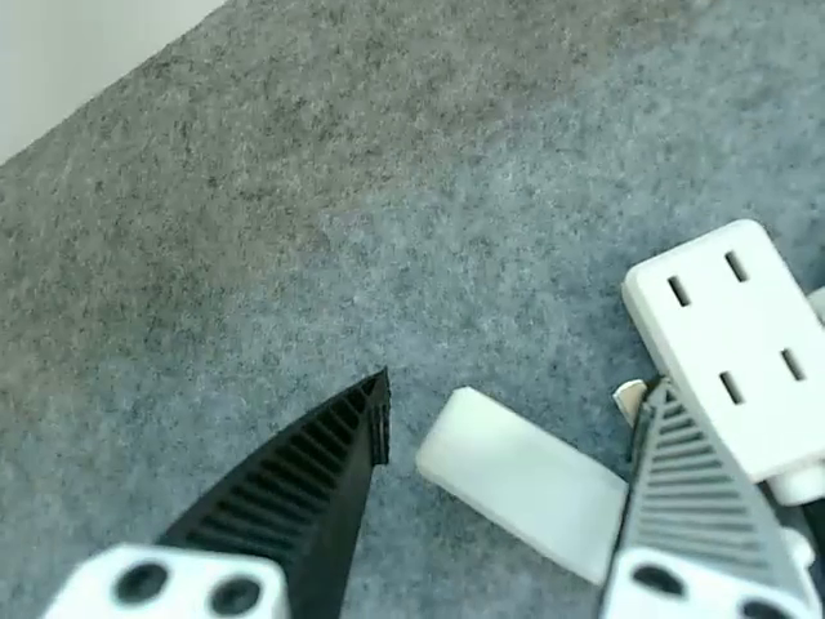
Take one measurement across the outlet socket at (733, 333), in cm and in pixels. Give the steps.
Physical size ≈ 4.7 cm
Opposite edges: (688, 243), (800, 466)
Size in the image = √((800 − 688)² + (466 − 243)²) = 250 px
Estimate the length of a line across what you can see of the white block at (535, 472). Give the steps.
Physical size ≈ 2.0 cm
Opposite edges: (503, 528), (556, 438)
Size in the image = √((556 − 503)² + (528 − 438)²) = 104 px
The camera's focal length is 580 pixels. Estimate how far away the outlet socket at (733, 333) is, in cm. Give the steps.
Depth = focal length × physical size ÷ size in the image = 580 × 4.7 ÷ 250 = 10.9 cm
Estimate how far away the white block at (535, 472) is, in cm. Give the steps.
Depth = focal length × physical size ÷ size in the image = 580 × 2.0 ÷ 104 = 11.2 cm
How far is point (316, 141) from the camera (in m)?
0.17
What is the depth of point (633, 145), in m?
0.15
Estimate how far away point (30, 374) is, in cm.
18.9
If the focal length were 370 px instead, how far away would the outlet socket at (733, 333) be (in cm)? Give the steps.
Depth = focal length × physical size ÷ size in the image = 370 × 4.7 ÷ 250 = 7.0 cm
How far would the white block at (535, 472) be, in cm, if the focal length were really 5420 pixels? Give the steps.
Depth = focal length × physical size ÷ size in the image = 5420 × 2.0 ÷ 104 = 104.2 cm
